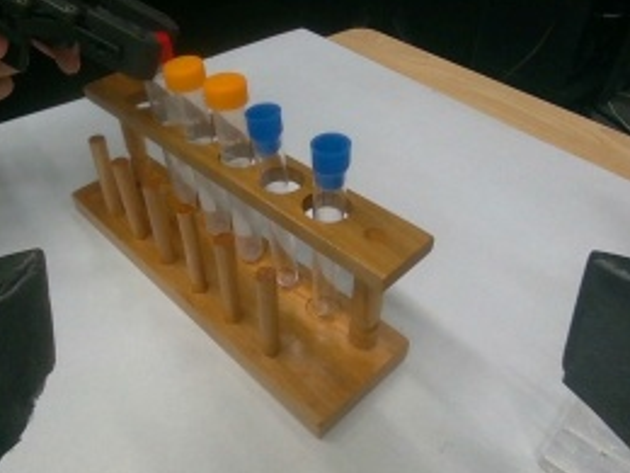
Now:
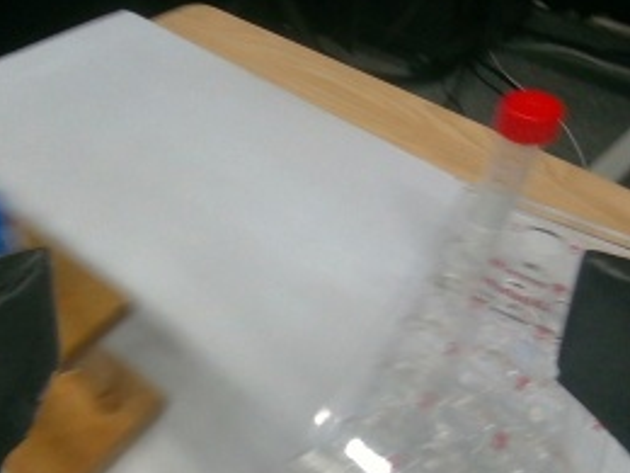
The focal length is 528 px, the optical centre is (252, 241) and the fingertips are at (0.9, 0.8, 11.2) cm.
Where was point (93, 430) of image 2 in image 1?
[356, 361]
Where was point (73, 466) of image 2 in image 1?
[346, 386]
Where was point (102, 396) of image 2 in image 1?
[367, 333]
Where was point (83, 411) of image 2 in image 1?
[345, 345]
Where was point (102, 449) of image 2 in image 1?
[365, 378]
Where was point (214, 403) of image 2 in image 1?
[446, 357]
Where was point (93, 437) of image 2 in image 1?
[356, 367]
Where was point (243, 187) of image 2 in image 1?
[443, 183]
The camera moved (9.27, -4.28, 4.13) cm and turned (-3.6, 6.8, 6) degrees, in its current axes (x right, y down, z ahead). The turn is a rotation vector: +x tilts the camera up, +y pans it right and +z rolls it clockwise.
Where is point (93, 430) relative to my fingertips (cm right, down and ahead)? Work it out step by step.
Same point in image 1: (356, 361)
Lens distortion: small
Without the rotation = (356, 361) rotated by (3.6, -6.8, -6) degrees = (301, 317)
Parallax in x = 301 - 93 = 208 px
Pixels from centre = 301 - 252 = 49 px
Depth = (focal length * move right - pixels from centre * move ahead) / parallax = (528 * 9.27 - 49 * 4.13) / 208 = (4894.56 - 202.37) / 208 = 4692.19 / 208 = 22.6 cm
Right of the camera = (x - centre x) * depth / focal length = (93 - 252) * 22.6 / 528 = -6.8 cm
Down from the camera = (y - centre y) * depth / focal length = (430 - 241) * 22.6 / 528 = 8.1 cm
From the fingertips = (right, down, depth) - fingertips = (-6.8, 8.1, 22.6) - (0.9, 0.8, 11.2) = (-7.7, 7.3, 11.4) cm
Between the fingers? no
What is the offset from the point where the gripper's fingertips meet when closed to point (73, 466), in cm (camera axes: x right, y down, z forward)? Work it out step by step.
Same point in image 1: (346, 386)
Lens distortion: small
Without the rotation = (346, 386) rotated by (3.6, -6.8, -6) degrees = (294, 342)
Parallax in x = 294 - 73 = 221 px
Pixels from centre = 294 - 252 = 42 px
Depth = (focal length * move right - pixels from centre * move ahead) / parallax = (528 * 9.27 - 42 * 4.13) / 221 = (4894.56 - 173.46) / 221 = 4721.1 / 221 = 21.4 cm
Right of the camera = (x - centre x) * depth / focal length = (73 - 252) * 21.4 / 528 = -7.3 cm
Down from the camera = (y - centre y) * depth / focal length = (466 - 241) * 21.4 / 528 = 9.1 cm
From the fingertips = (right, down, depth) - fingertips = (-7.3, 9.1, 21.4) - (0.9, 0.8, 11.2) = (-8.2, 8.3, 10.2) cm
Between the fingers? no
